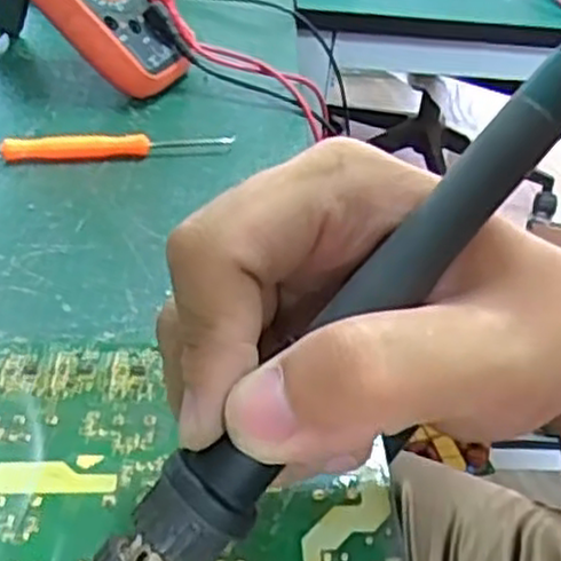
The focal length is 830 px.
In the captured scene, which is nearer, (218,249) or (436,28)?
(218,249)

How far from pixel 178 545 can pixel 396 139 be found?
1791 millimetres

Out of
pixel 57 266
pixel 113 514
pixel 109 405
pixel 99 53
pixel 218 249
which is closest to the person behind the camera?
pixel 218 249

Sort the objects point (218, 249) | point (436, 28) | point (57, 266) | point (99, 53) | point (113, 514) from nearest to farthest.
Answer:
point (218, 249)
point (113, 514)
point (57, 266)
point (99, 53)
point (436, 28)

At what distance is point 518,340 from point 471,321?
0.01 m

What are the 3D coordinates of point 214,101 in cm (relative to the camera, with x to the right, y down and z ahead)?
(-4.2, -11.5, 52.6)

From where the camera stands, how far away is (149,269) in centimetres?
39.0

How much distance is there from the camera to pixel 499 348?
0.548ft

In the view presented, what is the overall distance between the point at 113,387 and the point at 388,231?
0.447ft

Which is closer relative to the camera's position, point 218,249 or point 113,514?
point 218,249

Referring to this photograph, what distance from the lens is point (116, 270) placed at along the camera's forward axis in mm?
386

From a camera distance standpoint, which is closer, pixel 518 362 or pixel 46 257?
pixel 518 362

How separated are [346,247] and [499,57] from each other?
64.3 cm

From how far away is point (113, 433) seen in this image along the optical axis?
267 millimetres

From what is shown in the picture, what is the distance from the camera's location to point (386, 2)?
714 millimetres

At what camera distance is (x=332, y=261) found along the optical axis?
0.605ft

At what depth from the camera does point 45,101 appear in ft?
1.68

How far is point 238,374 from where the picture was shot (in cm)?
17.1

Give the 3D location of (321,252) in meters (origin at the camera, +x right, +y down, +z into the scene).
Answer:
(0.009, -0.006, 0.182)

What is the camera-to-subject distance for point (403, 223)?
182 millimetres

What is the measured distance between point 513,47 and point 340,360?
2.171ft

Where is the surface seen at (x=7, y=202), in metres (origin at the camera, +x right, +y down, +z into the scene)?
(-0.138, -0.040, 0.421)
